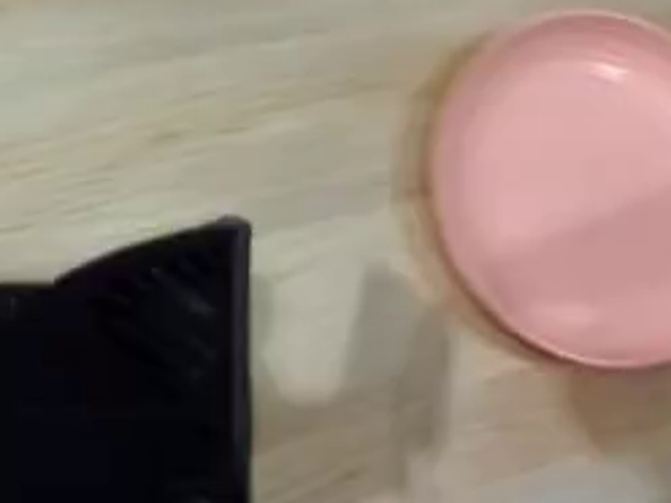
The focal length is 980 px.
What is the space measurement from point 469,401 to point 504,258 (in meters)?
0.071

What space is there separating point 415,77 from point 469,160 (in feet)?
0.163

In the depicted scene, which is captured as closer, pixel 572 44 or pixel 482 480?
pixel 482 480

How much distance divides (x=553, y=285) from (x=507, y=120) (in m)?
0.085

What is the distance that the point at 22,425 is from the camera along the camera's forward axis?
0.442 ft

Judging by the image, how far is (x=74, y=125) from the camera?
443mm

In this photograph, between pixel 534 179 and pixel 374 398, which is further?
pixel 534 179

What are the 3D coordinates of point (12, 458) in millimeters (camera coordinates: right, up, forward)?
(-43, -27, 130)

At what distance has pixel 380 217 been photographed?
476 mm

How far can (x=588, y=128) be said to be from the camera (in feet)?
1.677

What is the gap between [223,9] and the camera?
47.1 centimetres

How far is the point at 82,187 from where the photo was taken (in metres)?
0.439

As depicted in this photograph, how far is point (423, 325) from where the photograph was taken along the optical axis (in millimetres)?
474

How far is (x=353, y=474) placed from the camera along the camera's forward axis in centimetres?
45.3

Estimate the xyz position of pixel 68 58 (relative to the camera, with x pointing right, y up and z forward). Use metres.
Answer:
(-0.125, 0.090, 0.447)

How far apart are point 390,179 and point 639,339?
146mm

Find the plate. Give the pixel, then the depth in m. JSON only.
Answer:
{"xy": [599, 185], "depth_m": 0.508}

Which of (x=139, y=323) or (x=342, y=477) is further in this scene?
(x=342, y=477)
